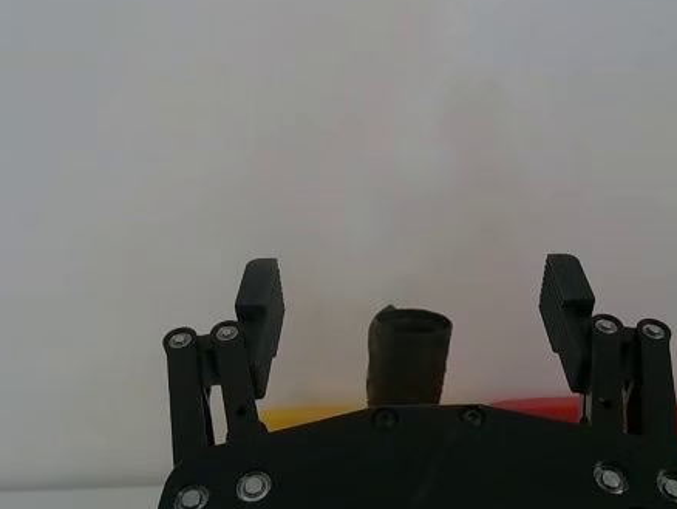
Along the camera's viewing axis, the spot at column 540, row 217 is 457 millimeters out.
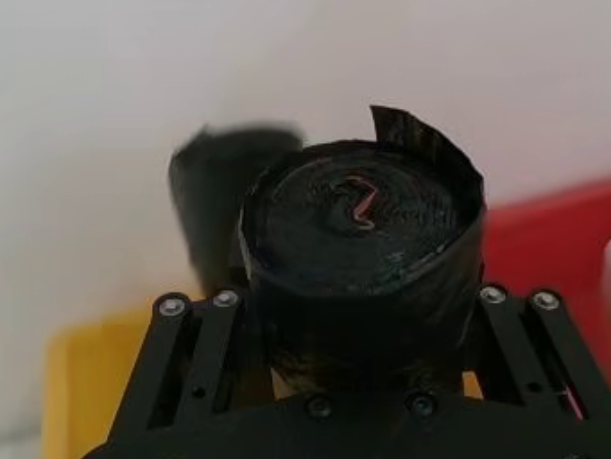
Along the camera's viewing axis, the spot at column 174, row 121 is 322 millimeters out.
